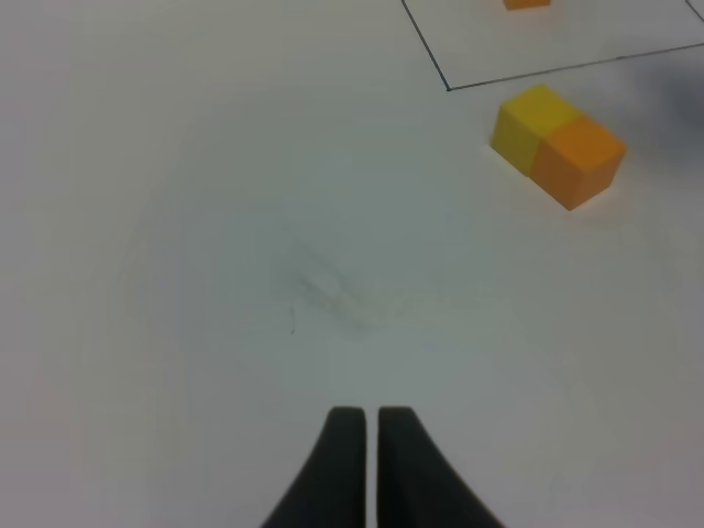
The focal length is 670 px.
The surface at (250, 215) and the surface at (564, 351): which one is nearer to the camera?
The surface at (564, 351)

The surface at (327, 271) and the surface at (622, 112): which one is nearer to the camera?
The surface at (327, 271)

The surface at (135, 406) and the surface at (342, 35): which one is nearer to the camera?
The surface at (135, 406)

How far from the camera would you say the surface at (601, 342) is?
36.2 cm

